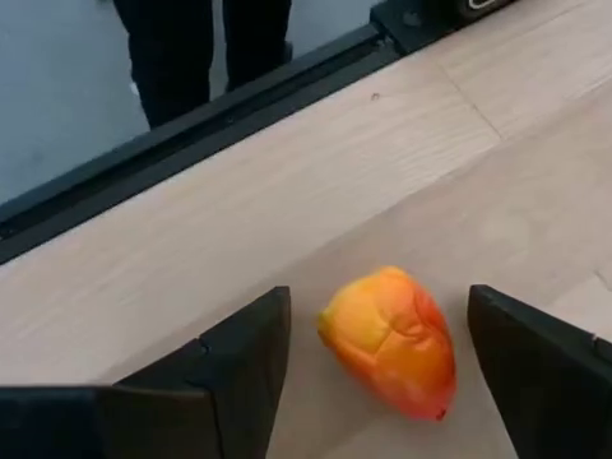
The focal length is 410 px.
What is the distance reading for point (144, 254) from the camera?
0.122m

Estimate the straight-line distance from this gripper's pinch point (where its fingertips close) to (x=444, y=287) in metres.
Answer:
0.019

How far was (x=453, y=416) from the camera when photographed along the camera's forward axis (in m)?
0.098

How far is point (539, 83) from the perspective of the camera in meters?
0.128

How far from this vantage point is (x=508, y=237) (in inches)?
4.41

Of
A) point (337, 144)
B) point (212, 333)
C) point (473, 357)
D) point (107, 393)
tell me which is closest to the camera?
point (107, 393)

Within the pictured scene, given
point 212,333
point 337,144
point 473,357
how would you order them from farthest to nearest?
point 337,144, point 473,357, point 212,333

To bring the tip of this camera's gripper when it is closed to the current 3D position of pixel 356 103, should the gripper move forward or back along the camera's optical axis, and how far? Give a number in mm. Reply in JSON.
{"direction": "forward", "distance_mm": 25}

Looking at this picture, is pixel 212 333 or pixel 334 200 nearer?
pixel 212 333

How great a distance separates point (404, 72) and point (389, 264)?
6.7cm

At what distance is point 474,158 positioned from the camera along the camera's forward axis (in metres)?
0.122

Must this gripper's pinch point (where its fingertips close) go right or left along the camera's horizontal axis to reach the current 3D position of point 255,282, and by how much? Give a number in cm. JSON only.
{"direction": "left", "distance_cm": 3.3}

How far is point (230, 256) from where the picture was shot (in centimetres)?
11.9

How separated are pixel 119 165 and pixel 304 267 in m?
0.069

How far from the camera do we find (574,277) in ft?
0.348

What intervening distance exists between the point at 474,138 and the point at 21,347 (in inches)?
5.63

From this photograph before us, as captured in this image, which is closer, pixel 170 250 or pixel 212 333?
pixel 212 333

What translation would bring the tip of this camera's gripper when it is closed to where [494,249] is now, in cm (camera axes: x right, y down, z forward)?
(3.4, -1.4, 0.3)

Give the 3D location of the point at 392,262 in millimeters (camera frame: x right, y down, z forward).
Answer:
(24, 9, 113)

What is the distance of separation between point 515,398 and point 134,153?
12.6 centimetres

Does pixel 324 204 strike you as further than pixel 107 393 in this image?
Yes

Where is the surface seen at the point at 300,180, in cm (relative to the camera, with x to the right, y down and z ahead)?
(-0.1, -1.5, 12.5)

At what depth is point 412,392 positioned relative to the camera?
0.272 feet

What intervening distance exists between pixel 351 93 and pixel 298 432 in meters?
0.102

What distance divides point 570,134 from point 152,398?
0.133 meters

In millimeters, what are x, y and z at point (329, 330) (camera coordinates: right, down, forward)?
(5, 22, 89)

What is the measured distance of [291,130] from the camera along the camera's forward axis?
131mm
